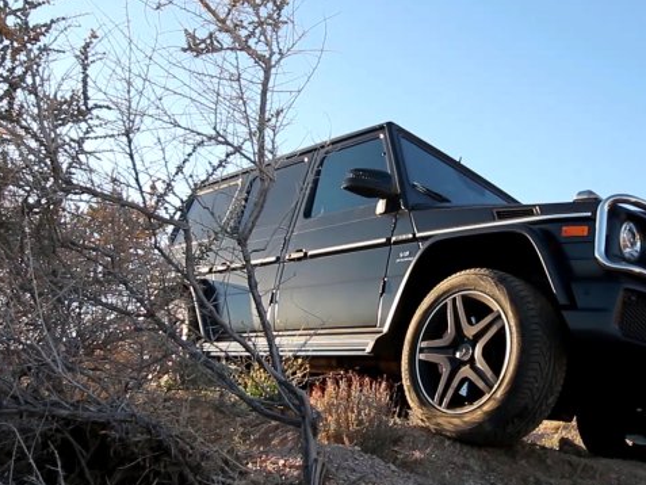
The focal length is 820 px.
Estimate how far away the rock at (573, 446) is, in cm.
545.7
